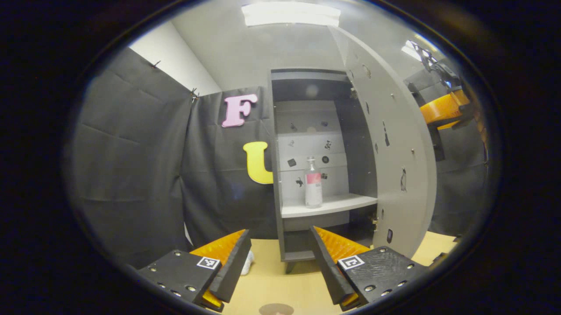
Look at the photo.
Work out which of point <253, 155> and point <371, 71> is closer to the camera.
It looks like point <371, 71> is nearer.
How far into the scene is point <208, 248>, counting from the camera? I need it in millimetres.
That's 88 millimeters.
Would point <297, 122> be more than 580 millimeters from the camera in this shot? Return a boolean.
true
